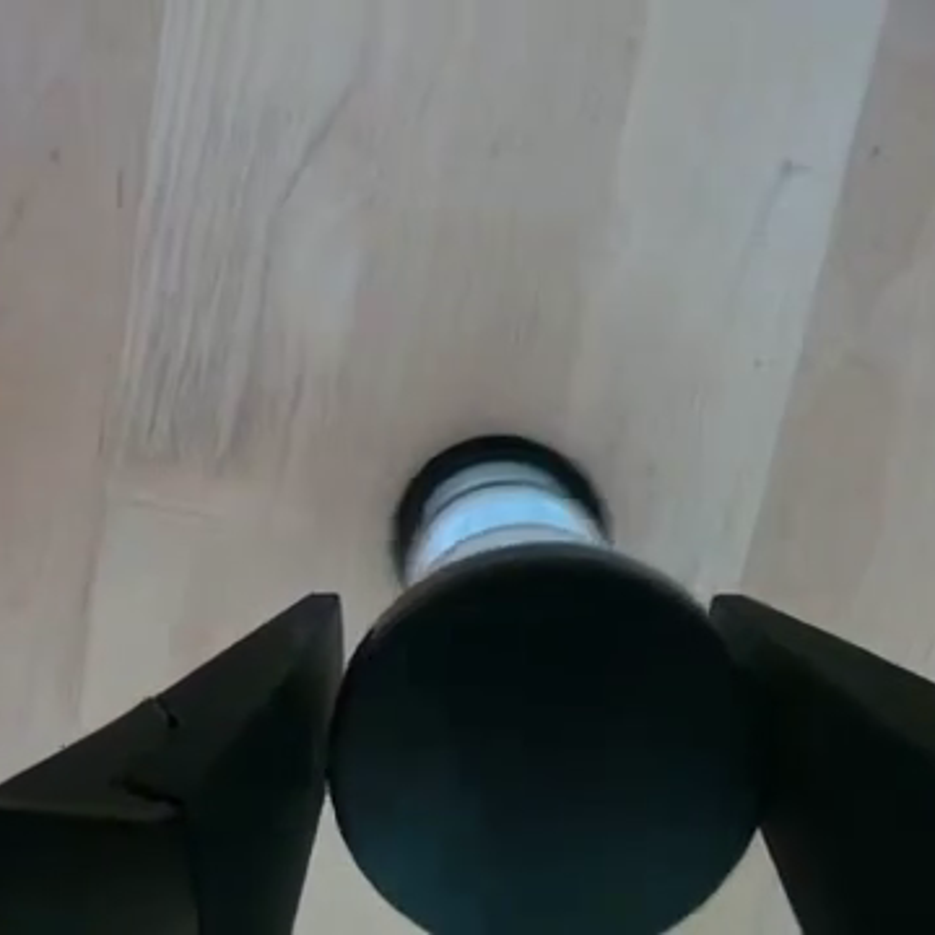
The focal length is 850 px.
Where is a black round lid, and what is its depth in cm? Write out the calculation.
Position in the image: (546, 767)
Edges: (331, 740), (751, 740)
Apparent span = 751 - 331 = 420 px
True span ≈ 4.4 cm
Distance = focal length · true span / apparent span = 850 · 4.4 / 420 = 8.9 cm
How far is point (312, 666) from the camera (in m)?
0.089
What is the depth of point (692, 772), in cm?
8.8
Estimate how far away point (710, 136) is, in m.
0.167
